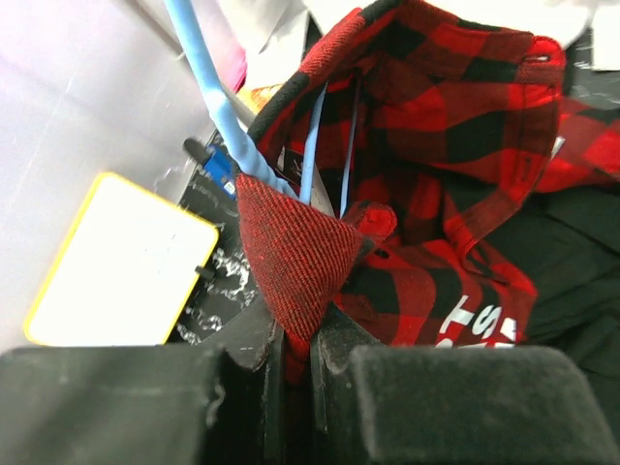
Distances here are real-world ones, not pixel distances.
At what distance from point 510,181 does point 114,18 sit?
54.6 centimetres

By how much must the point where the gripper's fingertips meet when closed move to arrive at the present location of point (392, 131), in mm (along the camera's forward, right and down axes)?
(94, 60, -86)

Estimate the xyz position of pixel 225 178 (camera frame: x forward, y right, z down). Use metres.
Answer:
(0.603, -0.123, -0.090)

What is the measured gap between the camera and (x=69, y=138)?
542mm

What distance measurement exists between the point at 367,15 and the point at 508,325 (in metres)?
0.292

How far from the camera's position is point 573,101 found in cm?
41.9

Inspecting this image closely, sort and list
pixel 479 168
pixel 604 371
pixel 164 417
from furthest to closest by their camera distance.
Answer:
1. pixel 604 371
2. pixel 479 168
3. pixel 164 417

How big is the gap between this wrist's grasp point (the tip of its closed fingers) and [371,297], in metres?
0.066

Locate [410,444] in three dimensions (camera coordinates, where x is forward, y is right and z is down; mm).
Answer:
(31, 9, 17)

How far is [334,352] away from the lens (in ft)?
0.244

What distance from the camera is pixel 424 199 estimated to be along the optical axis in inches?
11.64

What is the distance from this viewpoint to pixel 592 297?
1.176ft

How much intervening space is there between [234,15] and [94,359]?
66.0cm

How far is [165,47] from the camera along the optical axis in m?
0.585

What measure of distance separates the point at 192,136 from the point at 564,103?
560 millimetres

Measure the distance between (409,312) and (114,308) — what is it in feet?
1.758

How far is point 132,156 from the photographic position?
0.622m

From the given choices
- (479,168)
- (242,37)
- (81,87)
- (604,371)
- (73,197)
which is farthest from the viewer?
(242,37)

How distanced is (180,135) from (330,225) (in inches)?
25.27

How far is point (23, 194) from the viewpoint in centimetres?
52.9

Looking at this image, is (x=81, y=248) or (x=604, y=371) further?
(x=81, y=248)

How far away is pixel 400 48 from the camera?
0.589 feet

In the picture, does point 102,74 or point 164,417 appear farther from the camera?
point 102,74

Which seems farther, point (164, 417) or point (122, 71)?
point (122, 71)

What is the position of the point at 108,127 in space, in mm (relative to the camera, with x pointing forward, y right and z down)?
(577, -297, -165)

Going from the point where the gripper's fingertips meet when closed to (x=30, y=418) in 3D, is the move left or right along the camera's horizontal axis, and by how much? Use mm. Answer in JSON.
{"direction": "left", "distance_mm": 20}

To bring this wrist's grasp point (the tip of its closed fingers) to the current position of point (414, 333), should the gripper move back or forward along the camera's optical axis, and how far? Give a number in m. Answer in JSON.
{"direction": "forward", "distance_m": 0.072}
